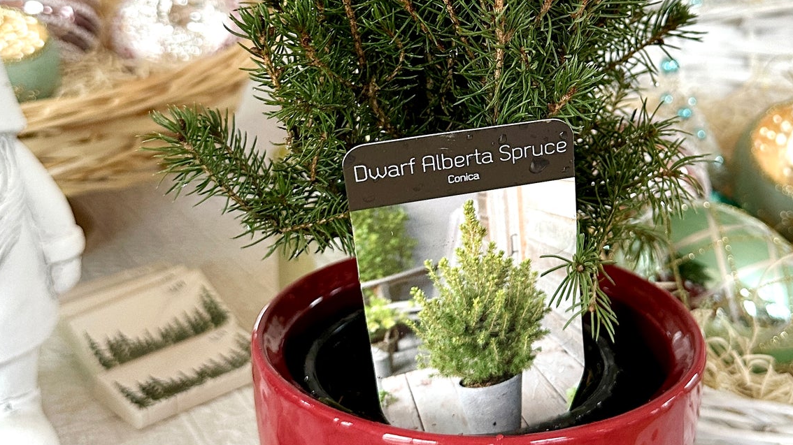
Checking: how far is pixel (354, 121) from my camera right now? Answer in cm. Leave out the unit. 42
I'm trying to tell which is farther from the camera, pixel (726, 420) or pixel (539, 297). pixel (726, 420)
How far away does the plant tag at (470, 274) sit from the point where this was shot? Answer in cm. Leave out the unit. 40
